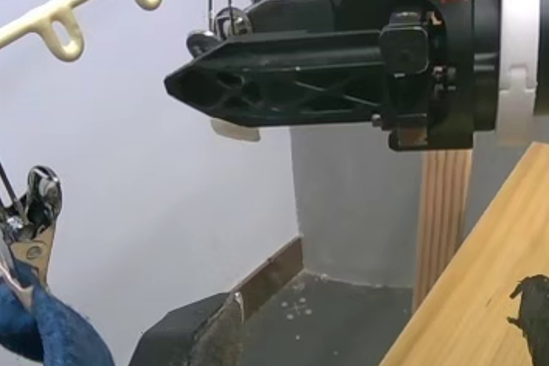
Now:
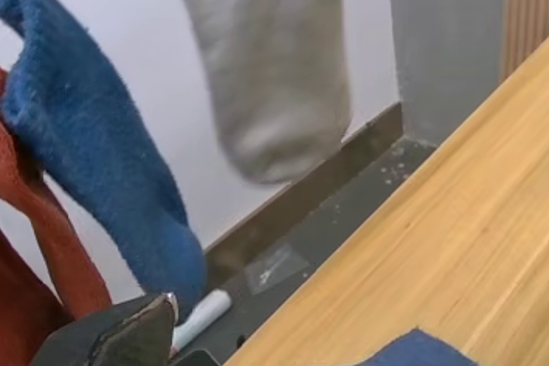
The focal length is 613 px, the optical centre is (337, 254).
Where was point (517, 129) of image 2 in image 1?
[457, 341]
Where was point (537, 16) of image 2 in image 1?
[451, 202]
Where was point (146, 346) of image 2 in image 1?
on the gripper
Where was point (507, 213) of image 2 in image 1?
out of view
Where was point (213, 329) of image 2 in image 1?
out of view
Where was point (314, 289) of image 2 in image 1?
out of view
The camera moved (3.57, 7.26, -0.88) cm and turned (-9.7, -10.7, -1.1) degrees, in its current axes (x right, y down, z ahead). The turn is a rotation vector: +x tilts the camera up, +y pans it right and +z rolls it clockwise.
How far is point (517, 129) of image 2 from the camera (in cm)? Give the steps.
In image 1: (457, 341)
Lens distortion: small
Without the rotation = (457, 341) rotated by (9.7, 10.7, 1.1) degrees = (579, 242)
Shift in y = 242 − 129 = 113 px
Pixels from centre = 242 − 254 = -12 px
Depth = (focal length × move down − pixels from centre × move ahead) ÷ shift = (613 × 7.26 − (-12) × (-0.88)) ÷ 113 = (4450.38 − 10.56) ÷ 113 = 4439.82 ÷ 113 = 39.3 cm
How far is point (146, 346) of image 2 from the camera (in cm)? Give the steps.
In image 1: it moves with the camera, so can't triangulate
Estimated depth ≈ 8.7 cm
